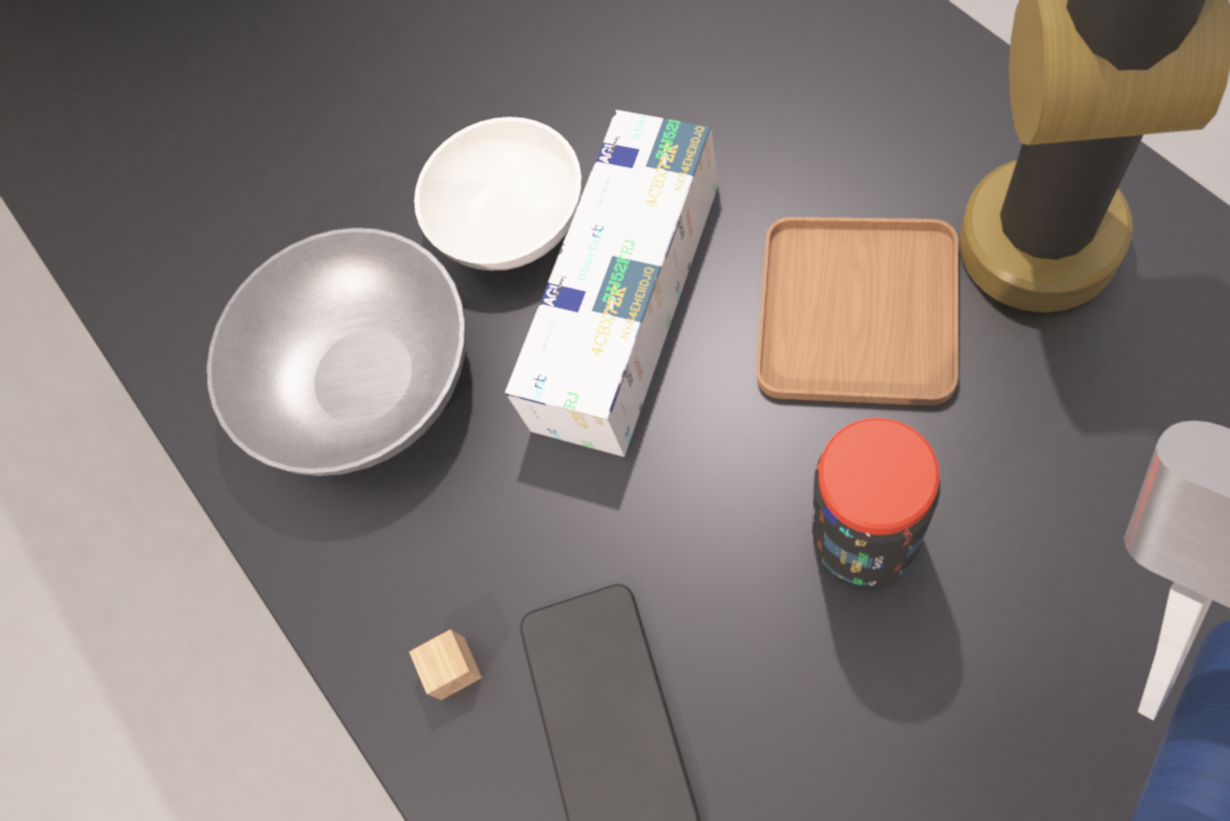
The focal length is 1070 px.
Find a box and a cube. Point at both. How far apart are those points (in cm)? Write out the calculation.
Box: at (616, 283), depth ≈ 68.4 cm
Cube: at (445, 664), depth ≈ 65.2 cm
Offset across the image ≈ 25.9 cm
Depth offset = 68.4 - 65.2 = 3.2 cm
Straight-line distance = √(offset across the image² + depth offset²) = √(25.9² + 3.2²) = 26.1 cm
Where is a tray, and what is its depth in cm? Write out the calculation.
Position in the image: (859, 310)
Edges: (761, 308), (957, 313)
Apparent size = √((957 - 761)² + (313 - 308)²) = 196 px
Physical size ≈ 13.0 cm
Depth = focal length × physical size / apparent size = 1070 × 13.0 / 196 = 71.0 cm
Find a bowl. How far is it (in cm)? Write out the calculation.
Position in the image: (337, 352)
Edges: (208, 384), (464, 320)
Apparent size = √((464 - 208)² + (384 - 320)²) = 264 px
Physical size ≈ 17.9 cm
Depth = focal length × physical size / apparent size = 1070 × 17.9 / 264 = 72.5 cm
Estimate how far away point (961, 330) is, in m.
0.71
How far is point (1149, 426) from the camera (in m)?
0.67
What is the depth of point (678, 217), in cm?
69.6
